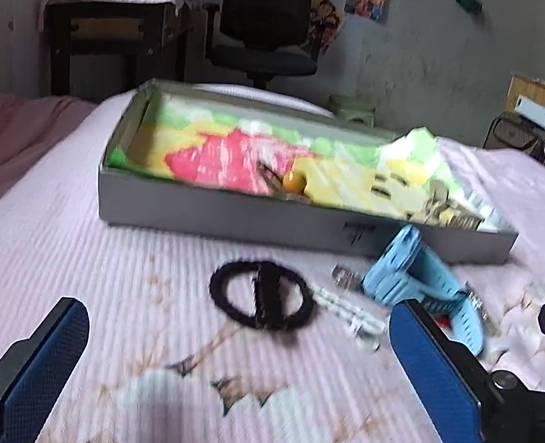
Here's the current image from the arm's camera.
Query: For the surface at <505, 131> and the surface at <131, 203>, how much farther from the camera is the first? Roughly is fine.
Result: 124 centimetres.
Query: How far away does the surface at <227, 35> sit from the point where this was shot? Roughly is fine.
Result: 176 centimetres.
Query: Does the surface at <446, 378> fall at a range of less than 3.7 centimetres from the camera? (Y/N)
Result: N.
